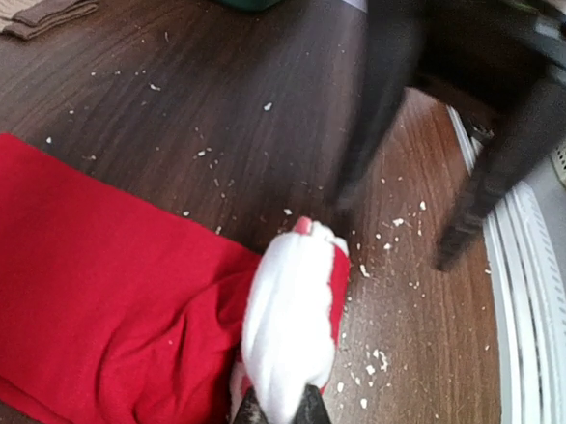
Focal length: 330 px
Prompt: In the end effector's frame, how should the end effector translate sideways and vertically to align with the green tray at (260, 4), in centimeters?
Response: left: 2.1, up: 17.2

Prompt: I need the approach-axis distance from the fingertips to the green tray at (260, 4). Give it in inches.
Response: 9.7

